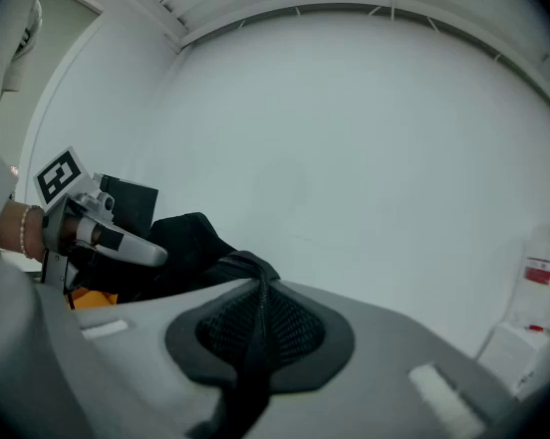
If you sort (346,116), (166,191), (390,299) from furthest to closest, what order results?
(166,191), (346,116), (390,299)

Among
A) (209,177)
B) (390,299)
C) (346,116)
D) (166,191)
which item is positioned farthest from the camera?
(166,191)

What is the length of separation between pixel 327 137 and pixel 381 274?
1.885 feet

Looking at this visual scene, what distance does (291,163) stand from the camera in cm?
60.3

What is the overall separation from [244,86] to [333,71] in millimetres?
520

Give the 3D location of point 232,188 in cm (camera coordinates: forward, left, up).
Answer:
(69.1, 20.3, 14.7)

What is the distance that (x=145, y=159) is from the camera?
1013 mm

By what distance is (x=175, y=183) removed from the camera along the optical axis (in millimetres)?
838

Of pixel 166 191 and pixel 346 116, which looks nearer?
pixel 346 116

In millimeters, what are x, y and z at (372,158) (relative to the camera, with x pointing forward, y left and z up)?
(504, -382, 228)

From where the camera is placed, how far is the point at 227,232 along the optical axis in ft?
2.27

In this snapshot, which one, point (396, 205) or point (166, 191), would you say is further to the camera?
point (166, 191)

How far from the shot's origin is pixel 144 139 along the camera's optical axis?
106.3 centimetres

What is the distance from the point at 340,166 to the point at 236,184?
463 mm

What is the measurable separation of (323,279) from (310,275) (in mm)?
52

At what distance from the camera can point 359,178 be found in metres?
0.52

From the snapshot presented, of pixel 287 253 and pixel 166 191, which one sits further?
pixel 166 191

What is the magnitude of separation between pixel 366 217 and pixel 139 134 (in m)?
2.07

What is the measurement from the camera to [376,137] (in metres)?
0.49

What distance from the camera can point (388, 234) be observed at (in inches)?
19.13

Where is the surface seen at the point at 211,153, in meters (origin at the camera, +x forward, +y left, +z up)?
(0.745, 0.351, 0.364)

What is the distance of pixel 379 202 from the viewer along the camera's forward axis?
0.50m

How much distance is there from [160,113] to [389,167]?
5.908 ft
